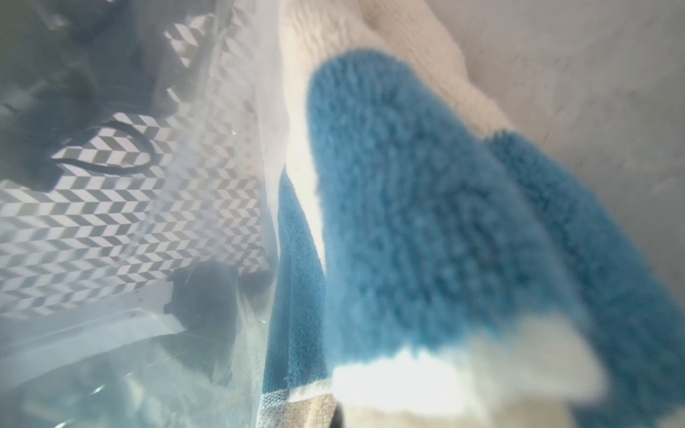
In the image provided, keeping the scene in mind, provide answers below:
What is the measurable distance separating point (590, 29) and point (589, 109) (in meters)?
0.02

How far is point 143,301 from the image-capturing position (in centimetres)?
33.4

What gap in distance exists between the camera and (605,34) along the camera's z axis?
5.6 centimetres

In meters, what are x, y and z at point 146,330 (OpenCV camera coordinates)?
(-0.269, 0.144, 0.323)

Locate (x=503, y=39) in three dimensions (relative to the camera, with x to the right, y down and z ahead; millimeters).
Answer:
(49, -51, 75)

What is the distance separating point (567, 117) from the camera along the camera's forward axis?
6.3cm

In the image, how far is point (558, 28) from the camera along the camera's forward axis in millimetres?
63

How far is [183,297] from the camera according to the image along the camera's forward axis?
1.137 feet

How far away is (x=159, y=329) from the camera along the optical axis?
1.071 ft

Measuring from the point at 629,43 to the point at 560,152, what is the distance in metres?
0.02

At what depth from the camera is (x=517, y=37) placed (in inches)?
2.82

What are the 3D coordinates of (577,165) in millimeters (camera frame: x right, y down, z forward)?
(62, -13, 63)

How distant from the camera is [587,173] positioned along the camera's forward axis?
62 mm

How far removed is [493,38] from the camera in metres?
0.08

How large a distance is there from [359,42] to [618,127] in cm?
6.6

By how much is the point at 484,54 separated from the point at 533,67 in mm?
17
